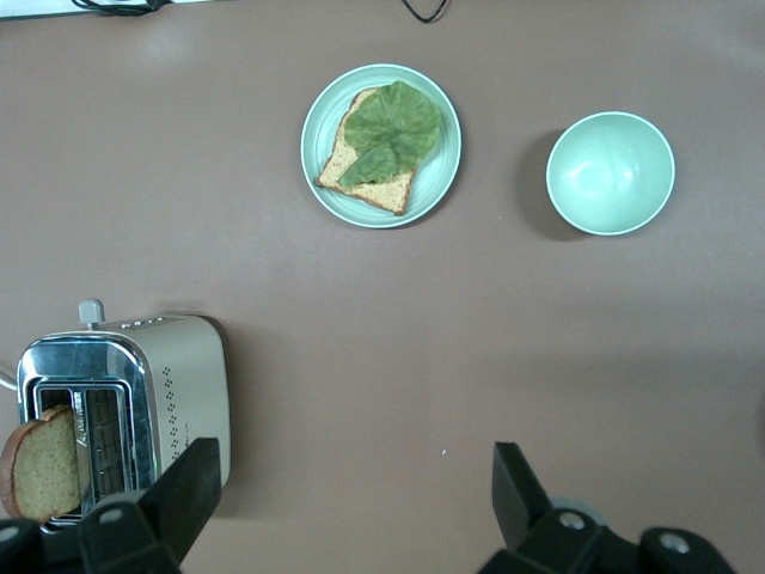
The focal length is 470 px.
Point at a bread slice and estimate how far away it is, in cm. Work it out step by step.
Position in the image: (38, 459)
Endpoints: (33, 420), (42, 522)
Apparent size = sqrt((42 - 33)^2 + (522 - 420)^2) = 102 px
Actual size: about 10.5 cm
Distance from the camera = focal length * actual size / apparent size = 470 * 10.5 / 102 = 48.4 cm
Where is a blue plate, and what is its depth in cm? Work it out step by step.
Position in the image: (436, 172)
Endpoints: (381, 63), (381, 227)
Apparent size = 227 - 63 = 164 px
Actual size: about 20.1 cm
Distance from the camera = focal length * actual size / apparent size = 470 * 20.1 / 164 = 57.6 cm
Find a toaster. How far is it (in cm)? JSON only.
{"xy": [141, 382], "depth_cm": 46.1}
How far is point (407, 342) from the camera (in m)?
0.601
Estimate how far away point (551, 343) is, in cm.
57.9
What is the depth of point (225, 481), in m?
0.619
